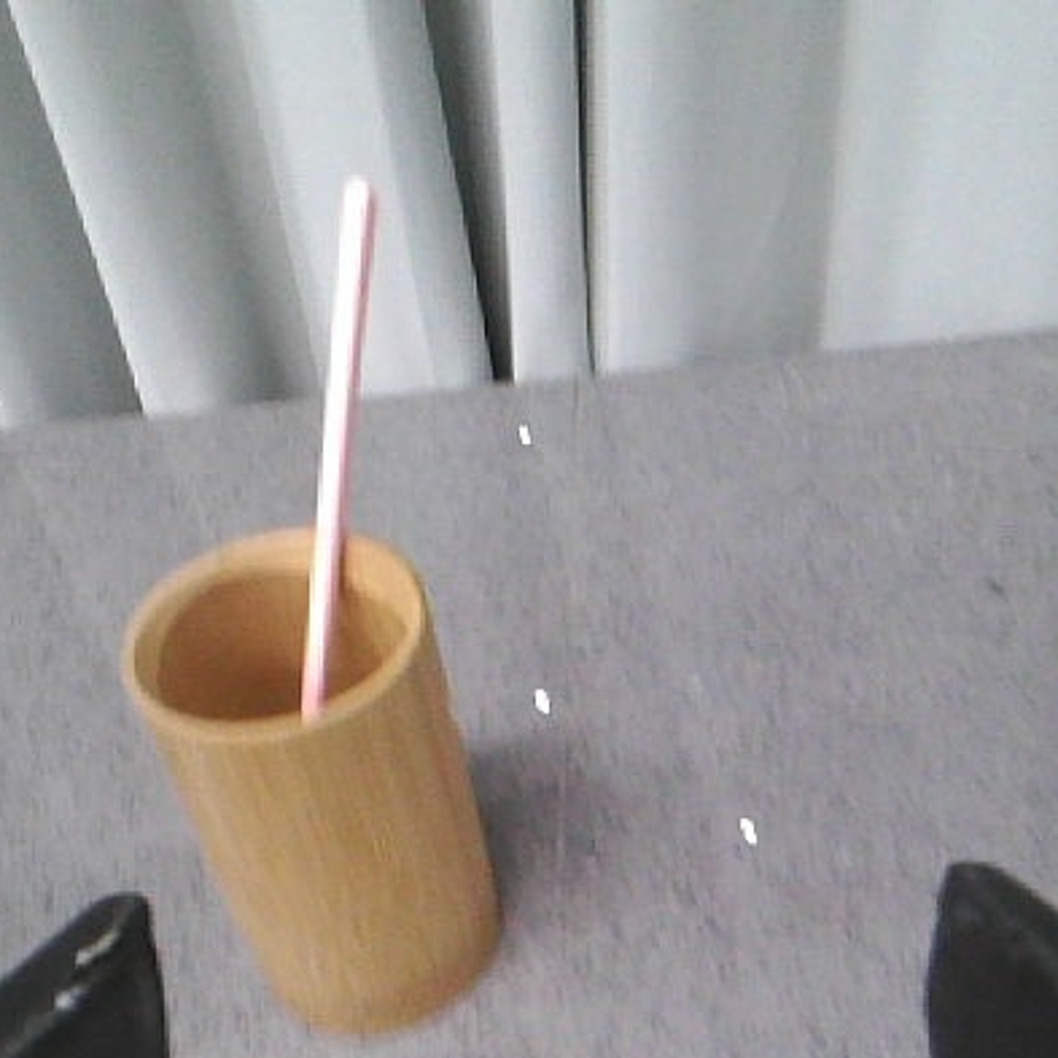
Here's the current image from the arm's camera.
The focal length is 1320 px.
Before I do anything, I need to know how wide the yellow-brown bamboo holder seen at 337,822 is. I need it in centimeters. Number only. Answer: 7.3
